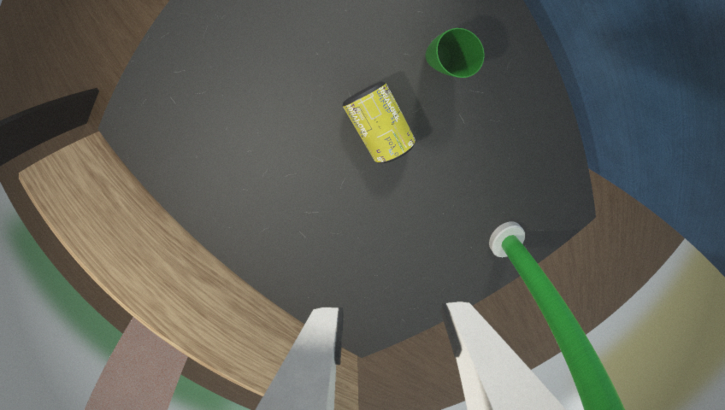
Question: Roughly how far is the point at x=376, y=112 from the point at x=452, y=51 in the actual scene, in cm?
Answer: About 17.4 centimeters.

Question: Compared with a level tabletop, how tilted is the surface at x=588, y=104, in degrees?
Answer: About 90 deg.

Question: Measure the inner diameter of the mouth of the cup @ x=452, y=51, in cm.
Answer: About 6.5 centimeters.

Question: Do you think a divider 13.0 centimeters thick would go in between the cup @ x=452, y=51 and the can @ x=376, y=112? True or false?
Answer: False.

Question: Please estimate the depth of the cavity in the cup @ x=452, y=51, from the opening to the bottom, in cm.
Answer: About 9.9 centimeters.

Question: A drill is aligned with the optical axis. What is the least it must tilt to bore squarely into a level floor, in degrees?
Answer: About 28 deg.

